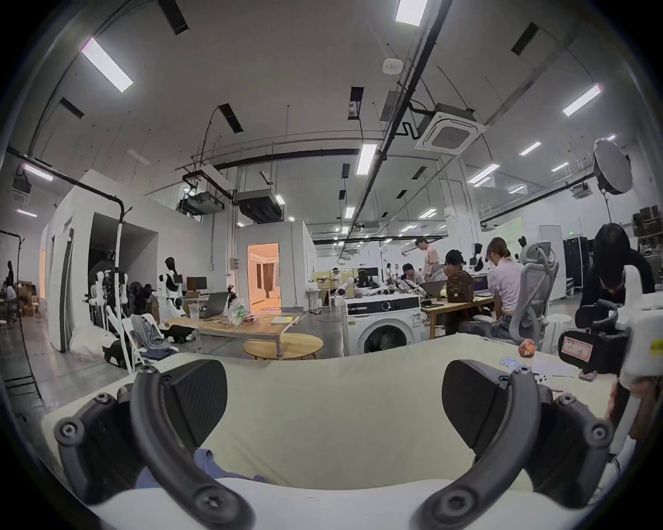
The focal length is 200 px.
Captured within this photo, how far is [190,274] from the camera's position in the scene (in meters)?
4.518

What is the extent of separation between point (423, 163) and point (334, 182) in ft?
11.895

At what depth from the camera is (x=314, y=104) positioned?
12.212 ft

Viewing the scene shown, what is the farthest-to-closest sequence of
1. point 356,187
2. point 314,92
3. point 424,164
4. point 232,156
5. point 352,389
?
point 356,187
point 424,164
point 232,156
point 314,92
point 352,389

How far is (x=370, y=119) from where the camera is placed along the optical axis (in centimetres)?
431.8

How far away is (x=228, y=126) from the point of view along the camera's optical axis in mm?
3960

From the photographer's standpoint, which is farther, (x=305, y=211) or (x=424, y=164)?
(x=305, y=211)

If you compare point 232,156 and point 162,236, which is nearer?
point 162,236

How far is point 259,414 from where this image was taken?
0.499 m

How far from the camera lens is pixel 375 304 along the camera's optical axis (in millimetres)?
1408

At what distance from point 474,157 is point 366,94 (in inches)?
186.23

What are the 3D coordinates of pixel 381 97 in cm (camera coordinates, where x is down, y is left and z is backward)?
(-408.1, -119.3, -353.7)

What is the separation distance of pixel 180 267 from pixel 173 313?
2036mm

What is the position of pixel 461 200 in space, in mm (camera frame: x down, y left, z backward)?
(-2263, -4525, -5680)

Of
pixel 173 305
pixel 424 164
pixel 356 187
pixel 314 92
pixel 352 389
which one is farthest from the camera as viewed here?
pixel 356 187

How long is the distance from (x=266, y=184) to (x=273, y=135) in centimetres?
270.0

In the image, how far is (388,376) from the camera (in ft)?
2.489

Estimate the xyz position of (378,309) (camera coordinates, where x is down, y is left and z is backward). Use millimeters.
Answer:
(322, -347, -1400)

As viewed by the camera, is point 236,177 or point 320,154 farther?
point 236,177

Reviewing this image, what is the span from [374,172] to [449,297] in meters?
4.002

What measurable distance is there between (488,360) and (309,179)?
7.662 meters

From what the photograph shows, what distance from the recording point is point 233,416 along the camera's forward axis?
0.465 meters

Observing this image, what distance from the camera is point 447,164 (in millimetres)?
4753
